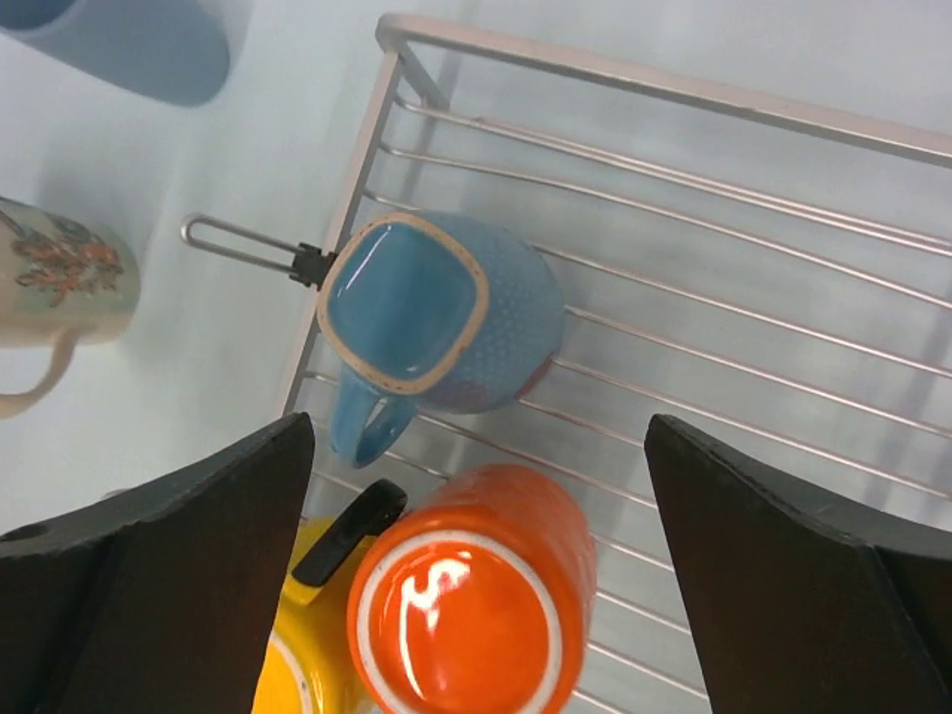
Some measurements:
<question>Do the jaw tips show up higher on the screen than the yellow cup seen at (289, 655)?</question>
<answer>Yes.</answer>
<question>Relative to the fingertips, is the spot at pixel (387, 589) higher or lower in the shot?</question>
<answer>Lower.</answer>
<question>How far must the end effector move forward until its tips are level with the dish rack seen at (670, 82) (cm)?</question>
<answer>Approximately 13.2 cm.</answer>
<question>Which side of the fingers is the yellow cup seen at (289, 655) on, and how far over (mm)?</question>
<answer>67 mm to the left.</answer>
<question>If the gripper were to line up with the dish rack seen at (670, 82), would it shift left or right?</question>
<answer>Right.</answer>
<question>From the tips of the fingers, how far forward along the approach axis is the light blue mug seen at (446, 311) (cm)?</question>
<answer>Approximately 4.0 cm.</answer>
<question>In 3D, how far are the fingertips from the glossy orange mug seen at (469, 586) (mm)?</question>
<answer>Approximately 75 mm.</answer>
